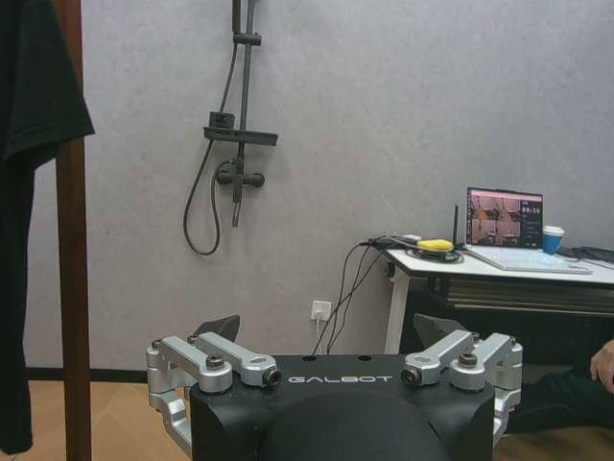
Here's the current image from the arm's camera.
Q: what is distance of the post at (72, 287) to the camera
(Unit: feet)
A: Roughly 2.6 feet.
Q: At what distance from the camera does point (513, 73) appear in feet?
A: Approximately 5.2 feet.
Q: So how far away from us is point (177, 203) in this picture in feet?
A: About 5.1 feet.
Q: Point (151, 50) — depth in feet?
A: The depth is 4.8 feet.
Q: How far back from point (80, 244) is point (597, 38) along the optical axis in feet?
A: It's 2.7 feet farther away.
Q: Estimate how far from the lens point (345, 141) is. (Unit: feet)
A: Around 5.2 feet.
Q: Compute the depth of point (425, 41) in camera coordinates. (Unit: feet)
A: 5.0 feet or so.
